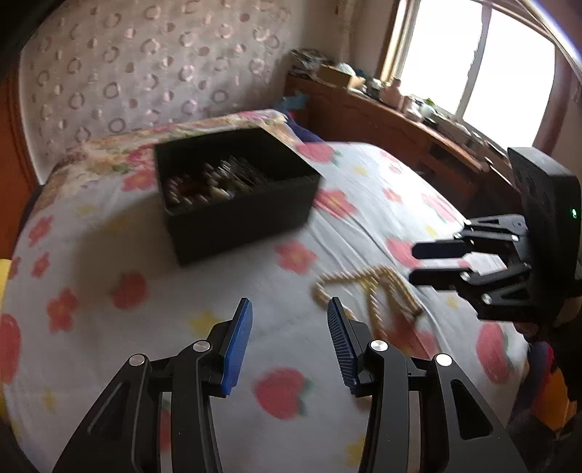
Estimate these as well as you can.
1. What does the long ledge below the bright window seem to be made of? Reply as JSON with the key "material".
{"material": "wood"}
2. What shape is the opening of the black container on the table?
The opening is roughly rectangular.
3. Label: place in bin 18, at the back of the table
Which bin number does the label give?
Bin 18
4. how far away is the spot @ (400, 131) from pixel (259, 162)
50.7 in.
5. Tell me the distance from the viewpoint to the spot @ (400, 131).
44.3 in.
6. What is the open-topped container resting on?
It is resting on a table covered with a floral-patterned cloth.
